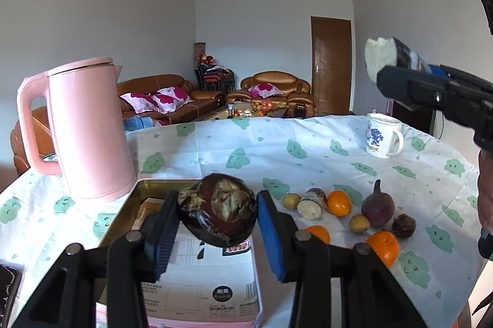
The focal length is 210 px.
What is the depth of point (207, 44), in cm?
446.8
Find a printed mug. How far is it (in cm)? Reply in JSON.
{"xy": [383, 129], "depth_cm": 38.5}
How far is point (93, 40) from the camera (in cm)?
216.2
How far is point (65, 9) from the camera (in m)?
1.615
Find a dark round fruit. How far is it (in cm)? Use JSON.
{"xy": [217, 209], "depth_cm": 10.1}
